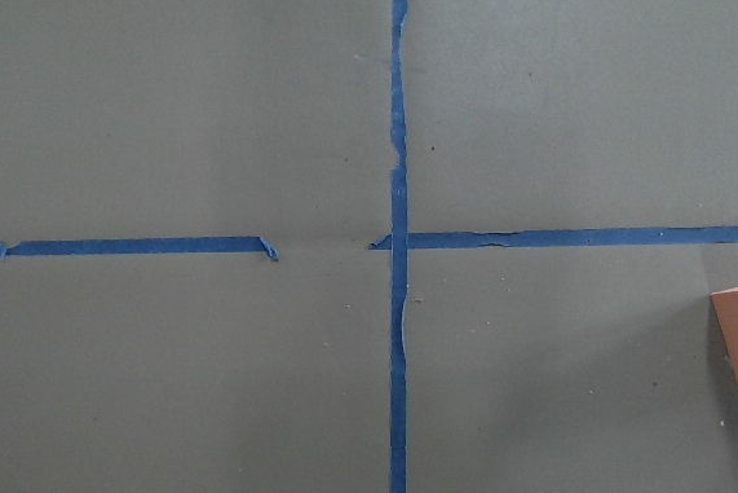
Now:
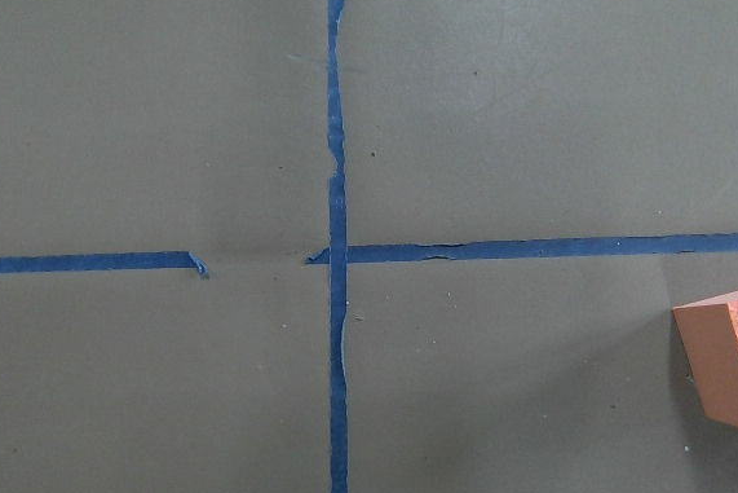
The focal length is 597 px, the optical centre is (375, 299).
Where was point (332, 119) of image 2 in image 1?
[395, 115]
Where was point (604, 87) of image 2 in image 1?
[650, 88]
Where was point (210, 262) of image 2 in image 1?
[279, 246]
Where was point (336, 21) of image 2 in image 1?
[400, 24]
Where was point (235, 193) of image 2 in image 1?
[304, 183]
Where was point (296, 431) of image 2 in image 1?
[359, 403]
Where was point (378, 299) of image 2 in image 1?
[436, 282]
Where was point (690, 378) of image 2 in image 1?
[726, 358]
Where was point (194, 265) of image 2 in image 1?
[265, 249]
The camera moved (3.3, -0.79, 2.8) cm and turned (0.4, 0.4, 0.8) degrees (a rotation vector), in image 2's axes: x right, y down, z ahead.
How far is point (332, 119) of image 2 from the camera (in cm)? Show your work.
Match in image 1: (395, 115)
Lens distortion: small
Without the rotation = (395, 115) rotated by (-0.4, -0.4, -0.8) degrees = (388, 119)
Parallax in x = 388 − 332 = 56 px
Pixels from centre = 388 − 375 = 13 px
Depth = (focal length × move right − pixels from centre × move ahead) ÷ parallax = (597 × 3.3 − 13 × 2.8) ÷ 56 = (1970.1 − 36.4) ÷ 56 = 1933.7 ÷ 56 = 34.5 cm
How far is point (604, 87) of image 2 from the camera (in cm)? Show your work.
Match in image 1: (650, 88)
Lens distortion: small
Without the rotation = (650, 88) rotated by (-0.4, -0.4, -0.8) degrees = (641, 90)
Parallax in x = 641 − 604 = 37 px
Pixels from centre = 641 − 375 = 266 px
Depth = (focal length × move right − pixels from centre × move ahead) ÷ parallax = (597 × 3.3 − 266 × 2.8) ÷ 37 = (1970.1 − 744.8) ÷ 37 = 1225.3 ÷ 37 = 33.1 cm
